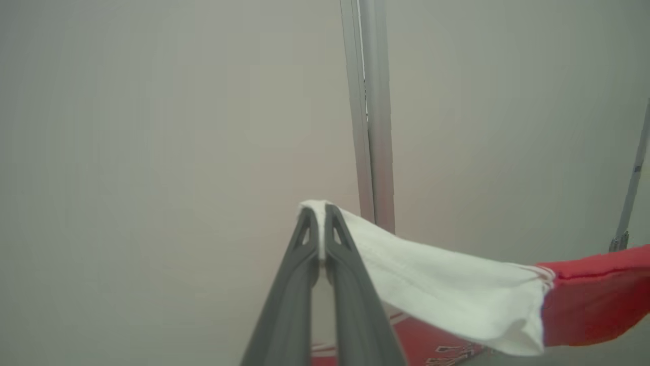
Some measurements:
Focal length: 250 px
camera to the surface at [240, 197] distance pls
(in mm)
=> 338 millimeters
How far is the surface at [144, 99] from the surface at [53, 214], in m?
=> 0.156 meters
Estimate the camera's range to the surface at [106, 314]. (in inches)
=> 11.4 inches
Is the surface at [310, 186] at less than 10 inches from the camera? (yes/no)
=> no
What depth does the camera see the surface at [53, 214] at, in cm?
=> 24.9 centimeters
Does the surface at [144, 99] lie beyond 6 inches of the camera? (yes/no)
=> yes
